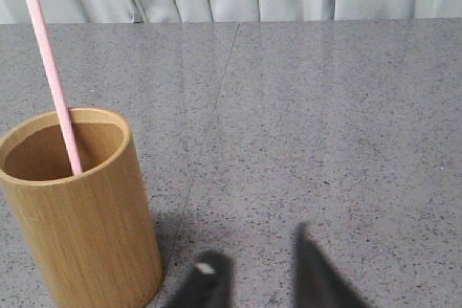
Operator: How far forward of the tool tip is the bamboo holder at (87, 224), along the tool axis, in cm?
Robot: 17.1 cm
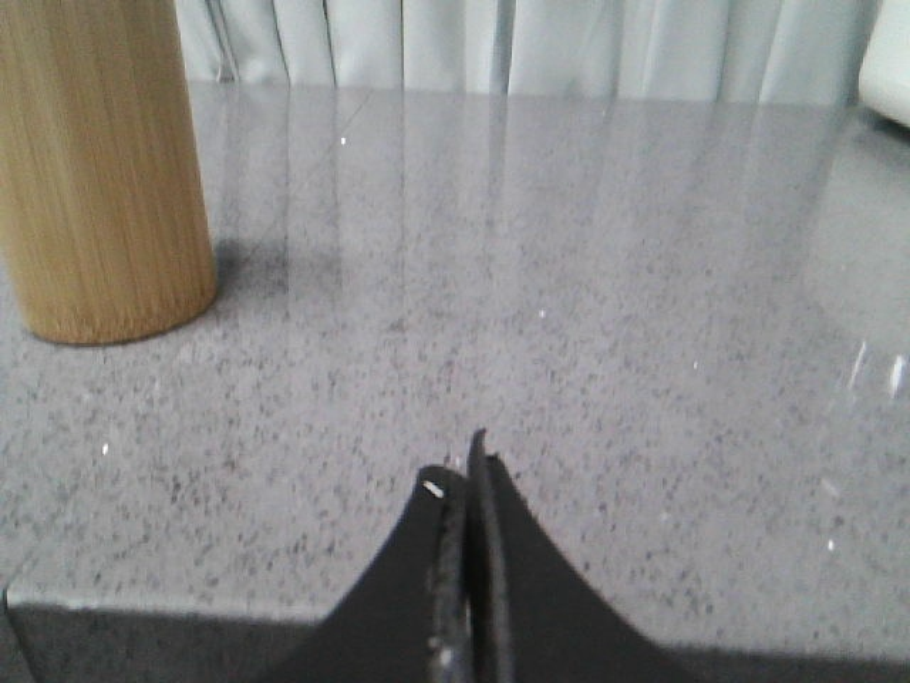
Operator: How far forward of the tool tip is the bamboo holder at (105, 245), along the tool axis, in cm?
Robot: 16.0 cm
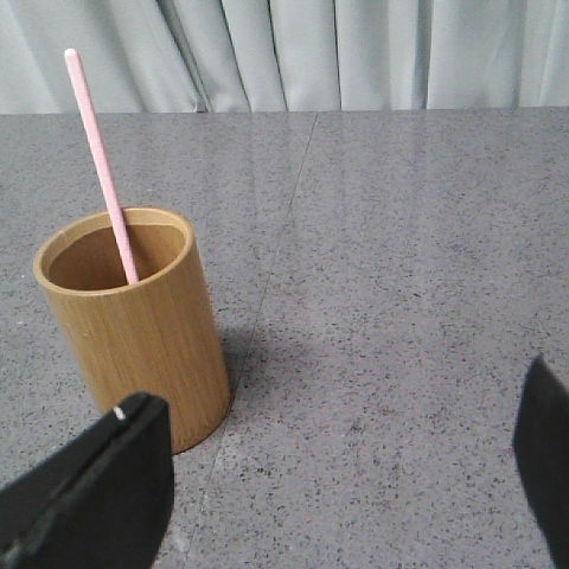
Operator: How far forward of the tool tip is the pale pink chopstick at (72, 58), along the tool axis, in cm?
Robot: 23.7 cm
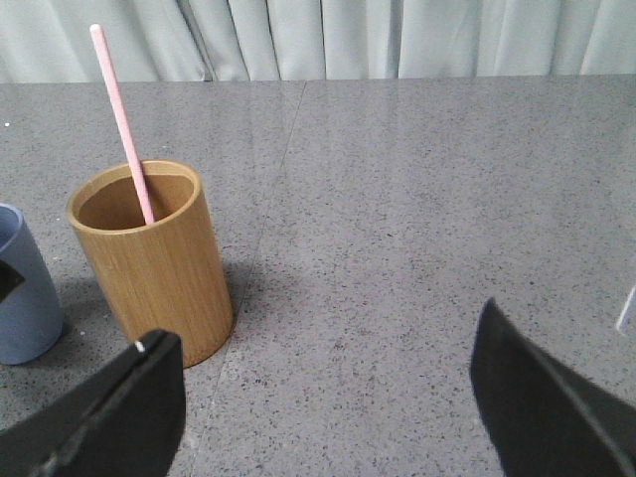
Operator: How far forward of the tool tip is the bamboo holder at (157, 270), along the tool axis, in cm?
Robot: 17.3 cm
